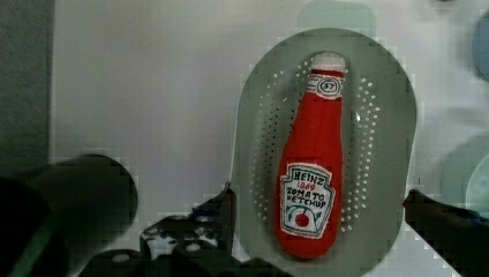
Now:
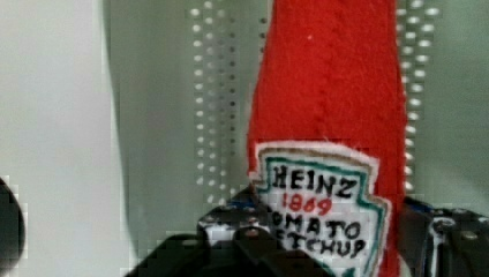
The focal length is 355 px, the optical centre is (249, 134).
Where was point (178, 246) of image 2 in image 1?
on the gripper
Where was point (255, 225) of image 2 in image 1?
on the gripper
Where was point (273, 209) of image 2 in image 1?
moved
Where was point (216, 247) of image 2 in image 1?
on the gripper
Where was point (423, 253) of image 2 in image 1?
on the gripper
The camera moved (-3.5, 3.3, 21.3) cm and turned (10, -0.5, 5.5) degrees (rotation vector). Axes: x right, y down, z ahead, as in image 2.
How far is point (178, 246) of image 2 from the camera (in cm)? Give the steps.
Same point in image 1: it moves with the camera, so can't triangulate
Depth ≈ 10.2 cm
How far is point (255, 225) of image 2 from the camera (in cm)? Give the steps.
Same point in image 1: it moves with the camera, so can't triangulate
Depth ≈ 11.5 cm
